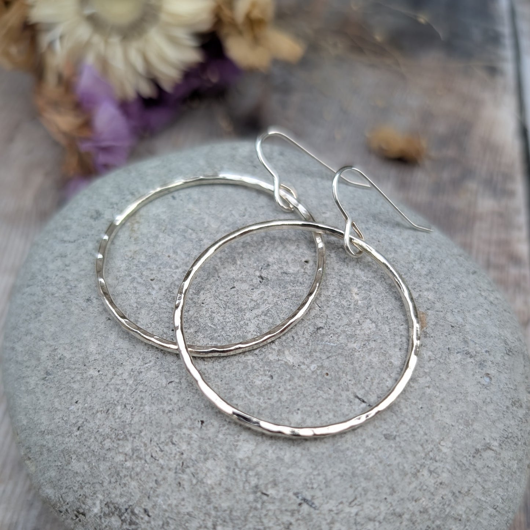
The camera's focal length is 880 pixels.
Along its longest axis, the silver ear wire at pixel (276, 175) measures 2.2 centimetres.
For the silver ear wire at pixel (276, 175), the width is 1.1 centimetres.
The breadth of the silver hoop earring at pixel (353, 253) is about 3.9 centimetres.
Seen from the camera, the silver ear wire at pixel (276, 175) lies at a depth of 15.7 centimetres.
